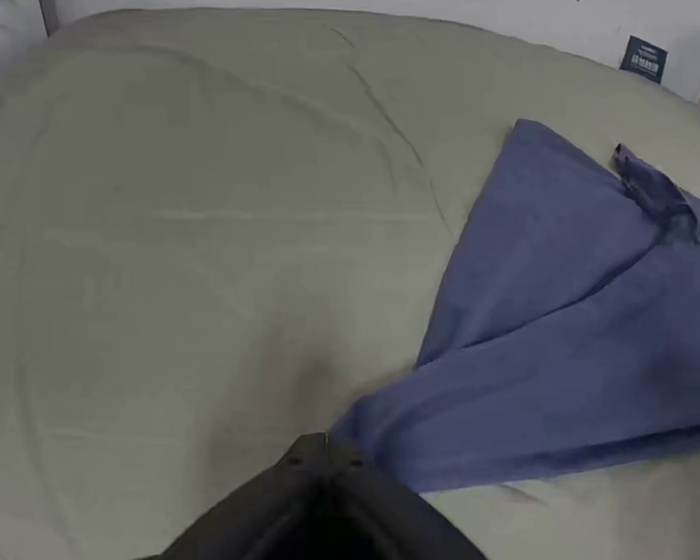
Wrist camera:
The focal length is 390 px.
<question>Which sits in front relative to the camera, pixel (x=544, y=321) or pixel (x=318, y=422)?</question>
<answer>pixel (x=318, y=422)</answer>
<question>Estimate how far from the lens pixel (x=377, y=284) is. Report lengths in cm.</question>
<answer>26.5</answer>
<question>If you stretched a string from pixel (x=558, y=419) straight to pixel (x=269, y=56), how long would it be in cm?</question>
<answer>58.9</answer>
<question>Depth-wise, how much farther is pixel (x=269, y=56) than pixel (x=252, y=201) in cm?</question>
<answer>22.1</answer>
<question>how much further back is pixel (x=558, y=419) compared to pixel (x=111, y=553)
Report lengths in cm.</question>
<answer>6.8</answer>
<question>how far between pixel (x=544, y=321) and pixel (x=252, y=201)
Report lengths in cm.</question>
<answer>24.1</answer>
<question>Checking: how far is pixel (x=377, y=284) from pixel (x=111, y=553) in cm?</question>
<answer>23.0</answer>
